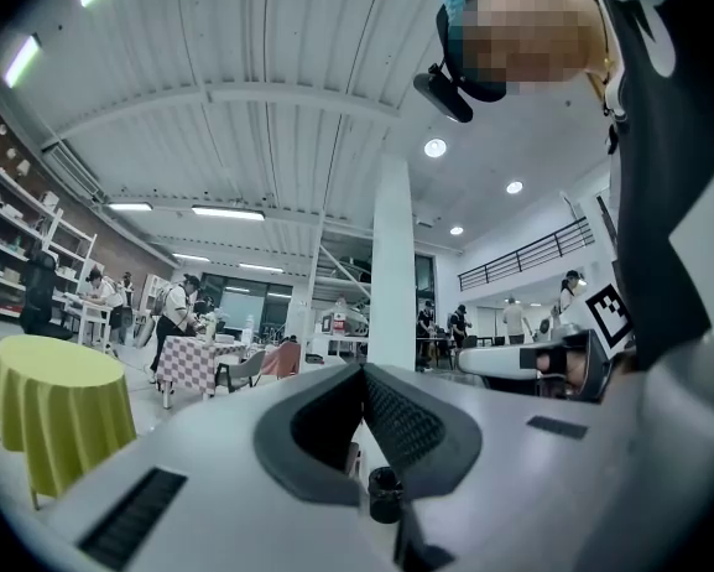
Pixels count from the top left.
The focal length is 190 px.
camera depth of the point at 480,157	11.6 feet
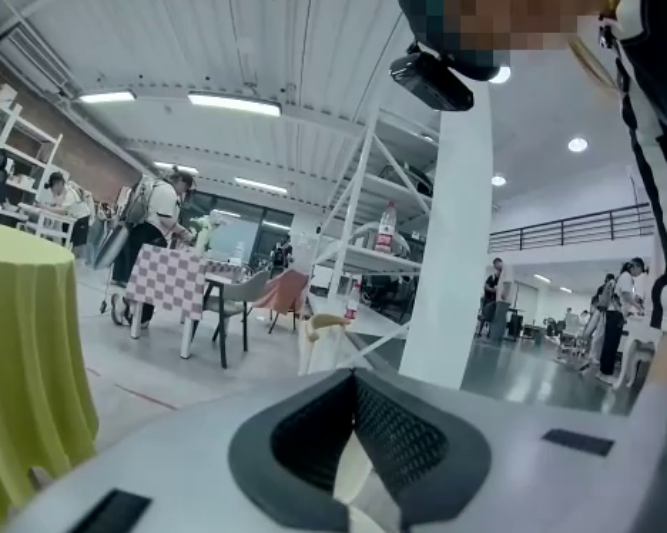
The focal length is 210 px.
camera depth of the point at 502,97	9.6 feet
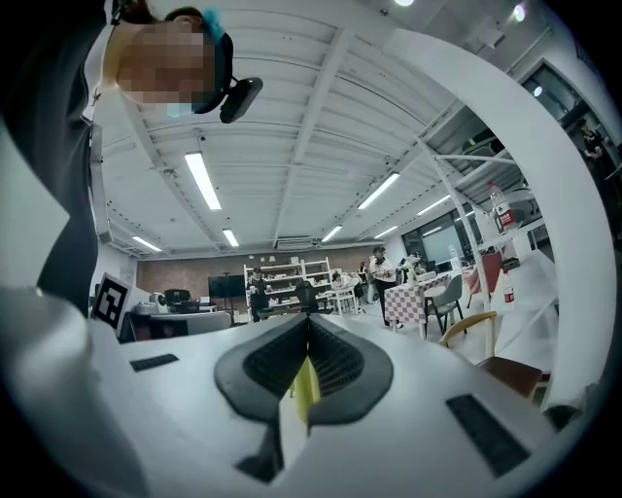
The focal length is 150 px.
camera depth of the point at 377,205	12.8 feet
